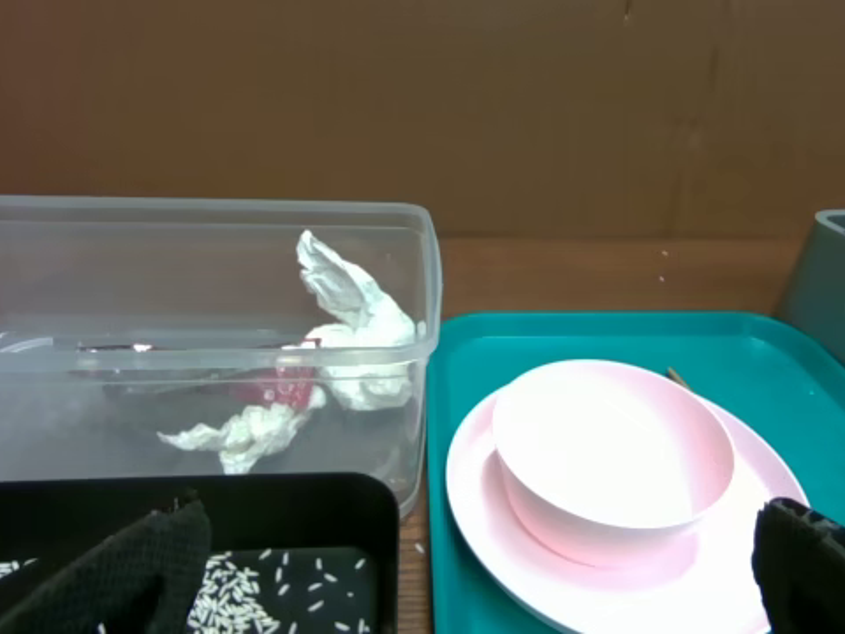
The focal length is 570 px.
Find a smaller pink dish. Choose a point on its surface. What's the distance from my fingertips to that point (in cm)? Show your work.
Where the fingertips would meet: pixel (479, 521), depth: about 9.5 cm
Smaller pink dish: pixel (613, 442), depth: about 32.1 cm
Forward = object depth - fingertip depth = 32.1 - 9.5 = 22.6 cm
Right of the fingertips: about 7.3 cm
Down from the fingertips: about 3.6 cm
Distance = sqrt(forward^2 + right^2 + down^2) = sqrt(22.6^2 + 7.3^2 + 3.6^2) = 24.0 cm
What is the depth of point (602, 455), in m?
0.321
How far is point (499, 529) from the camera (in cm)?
27.2
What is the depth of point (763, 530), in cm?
9.4
